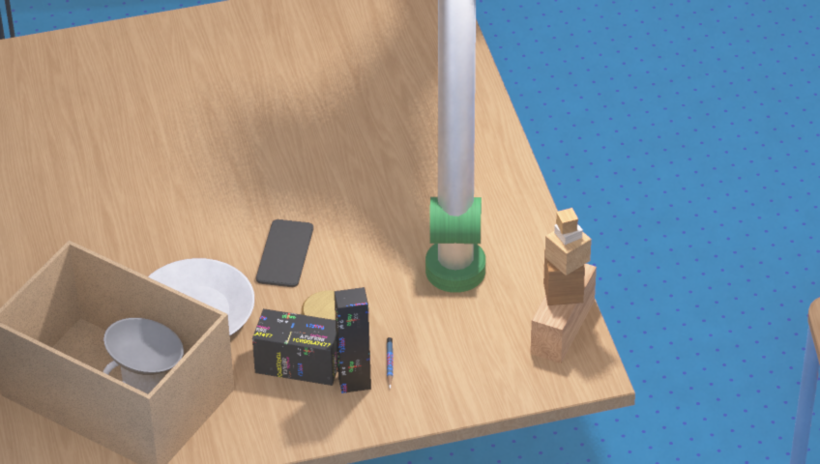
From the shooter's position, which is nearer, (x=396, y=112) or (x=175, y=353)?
(x=175, y=353)

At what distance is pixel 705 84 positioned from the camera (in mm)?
5498

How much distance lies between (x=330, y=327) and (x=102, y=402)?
37.8 cm

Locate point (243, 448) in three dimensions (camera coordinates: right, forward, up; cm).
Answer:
(-25.3, 400.4, -32.8)

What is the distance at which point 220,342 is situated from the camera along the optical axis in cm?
398.5

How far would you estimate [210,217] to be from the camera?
4.359 metres

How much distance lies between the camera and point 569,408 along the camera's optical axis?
4.058 meters

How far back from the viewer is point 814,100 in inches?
214.94

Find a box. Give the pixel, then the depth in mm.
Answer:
(353, 339), 3998 mm

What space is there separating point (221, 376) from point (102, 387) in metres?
0.213

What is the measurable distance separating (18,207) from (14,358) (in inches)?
17.93

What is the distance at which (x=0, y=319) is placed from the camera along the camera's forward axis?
398.3 centimetres

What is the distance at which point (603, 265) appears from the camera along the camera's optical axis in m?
5.129

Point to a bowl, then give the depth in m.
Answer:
(143, 346), 4.018 m

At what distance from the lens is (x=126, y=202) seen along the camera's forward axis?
4.386 meters

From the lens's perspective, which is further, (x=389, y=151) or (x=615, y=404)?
(x=389, y=151)

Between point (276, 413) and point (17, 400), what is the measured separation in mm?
399

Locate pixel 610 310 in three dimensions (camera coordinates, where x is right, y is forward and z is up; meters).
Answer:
(0.383, 5.043, -0.151)

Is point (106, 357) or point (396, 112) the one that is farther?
point (396, 112)
